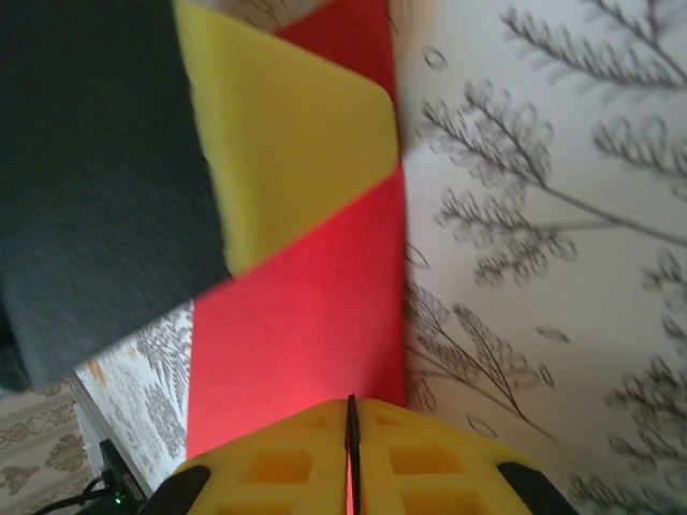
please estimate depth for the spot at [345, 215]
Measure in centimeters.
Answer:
9.3 centimeters
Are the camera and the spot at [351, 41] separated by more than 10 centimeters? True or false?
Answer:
false
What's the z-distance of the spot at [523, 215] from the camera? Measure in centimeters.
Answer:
6.8 centimeters
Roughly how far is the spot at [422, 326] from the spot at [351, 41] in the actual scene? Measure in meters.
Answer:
0.060 meters
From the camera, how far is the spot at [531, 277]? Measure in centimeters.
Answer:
6.9 centimeters
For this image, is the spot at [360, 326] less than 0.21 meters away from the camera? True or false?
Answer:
true
